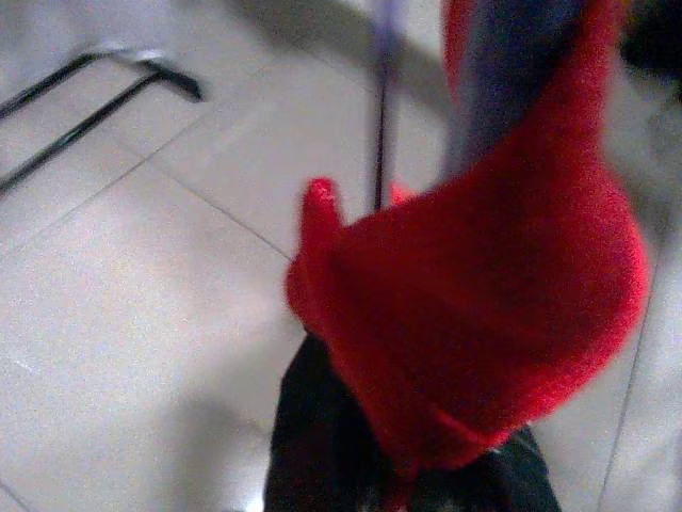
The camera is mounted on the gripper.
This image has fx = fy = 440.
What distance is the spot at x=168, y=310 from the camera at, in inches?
29 inches
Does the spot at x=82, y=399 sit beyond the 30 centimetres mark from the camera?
yes
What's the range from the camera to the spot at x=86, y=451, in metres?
0.64 metres
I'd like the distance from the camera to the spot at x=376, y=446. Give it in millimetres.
62 millimetres
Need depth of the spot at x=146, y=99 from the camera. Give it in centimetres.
91 centimetres
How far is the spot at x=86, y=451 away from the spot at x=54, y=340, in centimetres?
19 centimetres
